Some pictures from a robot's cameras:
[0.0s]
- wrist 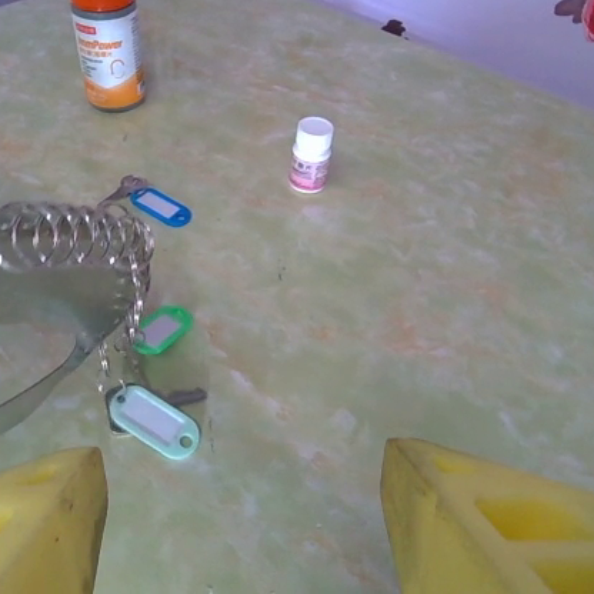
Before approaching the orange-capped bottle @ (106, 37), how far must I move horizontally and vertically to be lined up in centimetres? 10.3 cm left / 4.3 cm up
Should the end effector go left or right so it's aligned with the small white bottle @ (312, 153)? Right
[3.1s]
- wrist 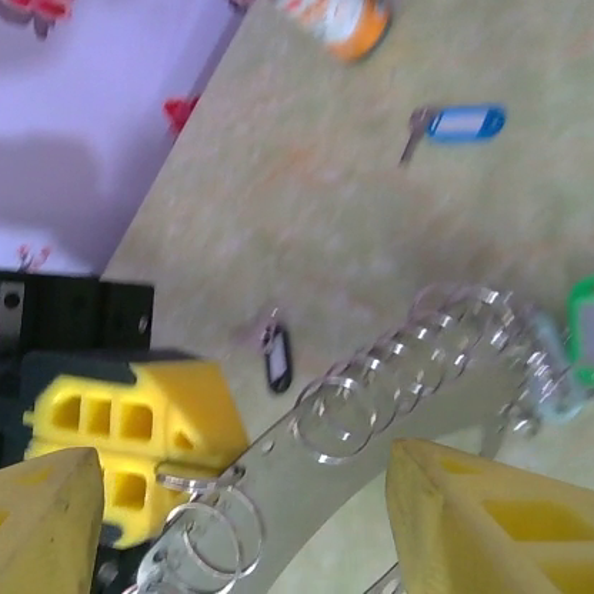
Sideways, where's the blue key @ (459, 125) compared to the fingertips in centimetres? 13.2 cm right
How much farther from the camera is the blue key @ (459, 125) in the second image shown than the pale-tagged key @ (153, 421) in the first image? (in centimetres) 6.3 cm
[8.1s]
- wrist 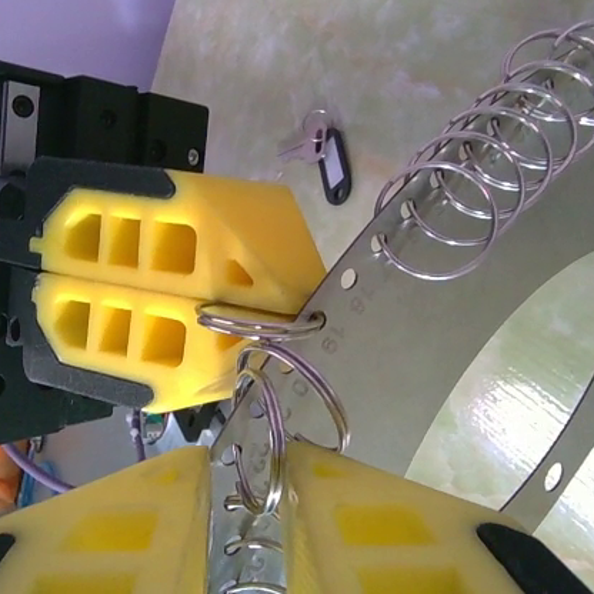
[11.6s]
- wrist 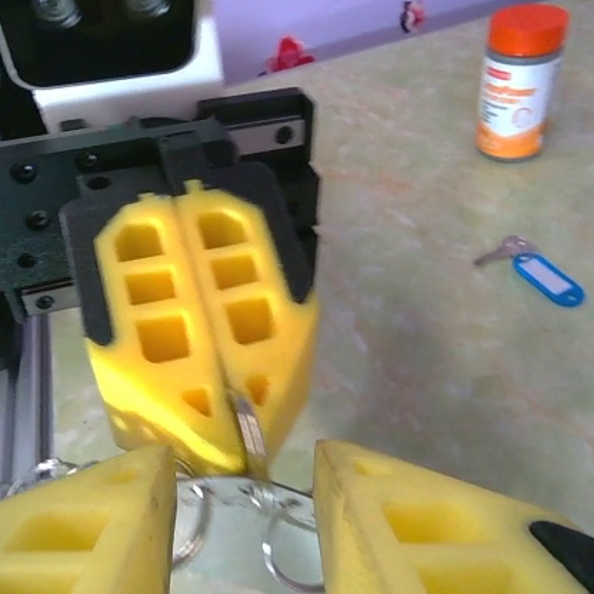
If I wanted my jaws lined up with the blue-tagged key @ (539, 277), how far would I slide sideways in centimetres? 19.1 cm right
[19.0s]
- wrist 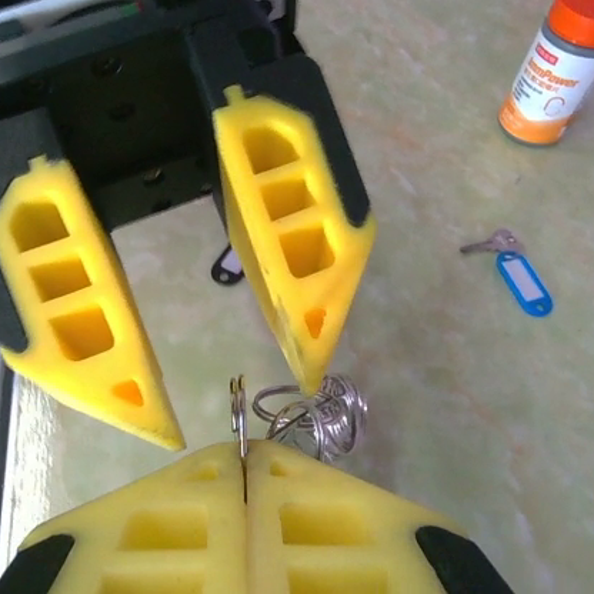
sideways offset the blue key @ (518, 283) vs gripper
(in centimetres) 18.3 cm right
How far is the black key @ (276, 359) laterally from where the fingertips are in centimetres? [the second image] 2.6 cm right
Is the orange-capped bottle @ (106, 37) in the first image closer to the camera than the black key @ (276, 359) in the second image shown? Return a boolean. False
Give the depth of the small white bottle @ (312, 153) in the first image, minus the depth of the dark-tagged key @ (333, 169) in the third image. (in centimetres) 7.6 cm
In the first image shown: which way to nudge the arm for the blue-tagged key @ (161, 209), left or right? Left
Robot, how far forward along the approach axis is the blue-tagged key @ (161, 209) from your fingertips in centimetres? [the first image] 30.4 cm
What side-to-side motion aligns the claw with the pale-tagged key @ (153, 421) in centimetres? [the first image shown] 4.0 cm left
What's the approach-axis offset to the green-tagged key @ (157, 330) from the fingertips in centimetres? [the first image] 20.5 cm
